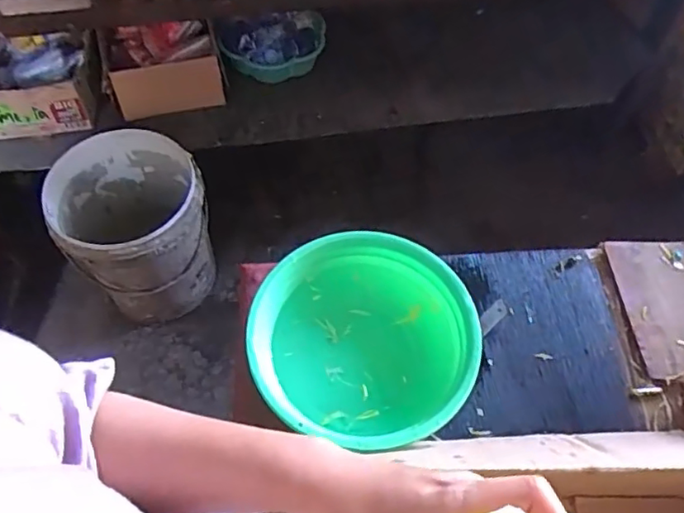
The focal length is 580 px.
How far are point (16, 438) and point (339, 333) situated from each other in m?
0.41

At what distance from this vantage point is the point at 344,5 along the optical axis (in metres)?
1.29

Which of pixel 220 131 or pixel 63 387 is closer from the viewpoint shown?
pixel 63 387

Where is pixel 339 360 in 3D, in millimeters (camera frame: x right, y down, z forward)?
(-3, 115, 645)

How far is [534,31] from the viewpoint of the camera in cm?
127.6

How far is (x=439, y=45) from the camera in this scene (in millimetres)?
1316

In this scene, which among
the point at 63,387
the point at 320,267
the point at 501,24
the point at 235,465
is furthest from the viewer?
the point at 501,24

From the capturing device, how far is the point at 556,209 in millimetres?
1609

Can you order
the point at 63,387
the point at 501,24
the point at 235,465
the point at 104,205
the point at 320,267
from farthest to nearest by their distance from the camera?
the point at 104,205 → the point at 501,24 → the point at 320,267 → the point at 63,387 → the point at 235,465

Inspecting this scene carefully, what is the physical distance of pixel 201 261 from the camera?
4.444 feet

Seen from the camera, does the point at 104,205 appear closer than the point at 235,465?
No

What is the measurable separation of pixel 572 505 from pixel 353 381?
0.25 meters

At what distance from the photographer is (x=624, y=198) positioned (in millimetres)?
1552

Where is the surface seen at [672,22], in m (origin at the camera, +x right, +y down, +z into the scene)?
(0.725, -0.512, 1.276)

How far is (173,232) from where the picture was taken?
1.14 metres

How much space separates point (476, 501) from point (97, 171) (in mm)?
1256

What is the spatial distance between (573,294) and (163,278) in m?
0.86

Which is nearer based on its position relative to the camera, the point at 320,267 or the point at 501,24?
the point at 320,267

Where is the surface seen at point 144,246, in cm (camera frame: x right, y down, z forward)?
(-37.7, -2.0, 111.0)

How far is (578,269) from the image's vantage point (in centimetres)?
72.5

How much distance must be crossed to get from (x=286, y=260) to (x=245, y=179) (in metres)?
1.04

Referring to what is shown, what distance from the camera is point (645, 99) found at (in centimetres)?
141.4

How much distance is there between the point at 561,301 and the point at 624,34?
89.2 cm
